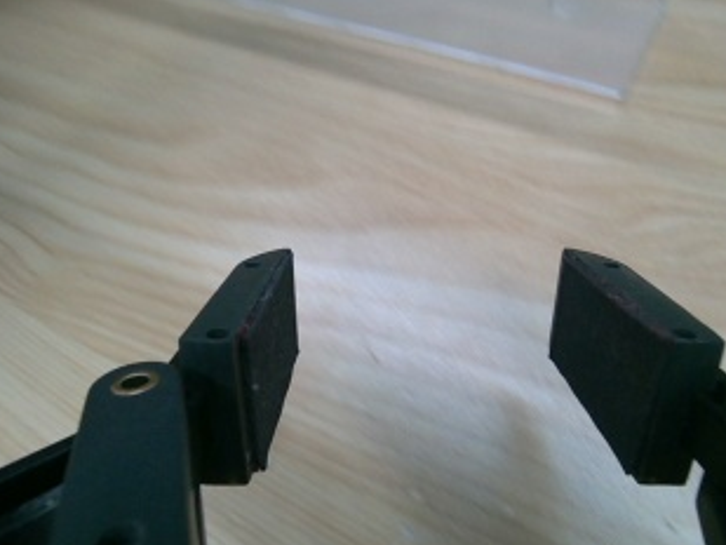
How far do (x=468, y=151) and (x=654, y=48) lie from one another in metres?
0.090

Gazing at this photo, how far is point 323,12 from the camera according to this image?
21.7 centimetres

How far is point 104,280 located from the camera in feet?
0.521

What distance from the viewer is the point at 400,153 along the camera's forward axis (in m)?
0.173

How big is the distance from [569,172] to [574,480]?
94mm

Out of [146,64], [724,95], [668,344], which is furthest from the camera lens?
[146,64]

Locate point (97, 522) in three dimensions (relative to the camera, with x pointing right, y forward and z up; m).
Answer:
(-0.024, 0.047, -0.023)

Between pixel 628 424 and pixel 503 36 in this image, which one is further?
pixel 503 36

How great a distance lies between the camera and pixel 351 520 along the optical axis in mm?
114

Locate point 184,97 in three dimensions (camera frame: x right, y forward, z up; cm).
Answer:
(-7.0, 20.2, 6.9)

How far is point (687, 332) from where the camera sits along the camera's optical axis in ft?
0.220

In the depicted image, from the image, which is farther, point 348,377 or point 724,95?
point 724,95

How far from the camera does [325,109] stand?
7.46 inches

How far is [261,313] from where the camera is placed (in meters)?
0.077

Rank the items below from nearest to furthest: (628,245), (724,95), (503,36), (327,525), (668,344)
(668,344)
(327,525)
(628,245)
(724,95)
(503,36)

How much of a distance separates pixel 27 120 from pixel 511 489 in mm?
216

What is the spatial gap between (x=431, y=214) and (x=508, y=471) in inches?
3.02

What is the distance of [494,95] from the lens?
0.183 meters

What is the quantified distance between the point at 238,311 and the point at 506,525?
7.8 centimetres

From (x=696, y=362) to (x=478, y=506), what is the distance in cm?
6.4

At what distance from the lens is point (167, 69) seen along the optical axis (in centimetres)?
21.3

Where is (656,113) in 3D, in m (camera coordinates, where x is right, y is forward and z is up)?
(0.101, 0.170, 0.054)

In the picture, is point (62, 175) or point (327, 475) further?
point (62, 175)
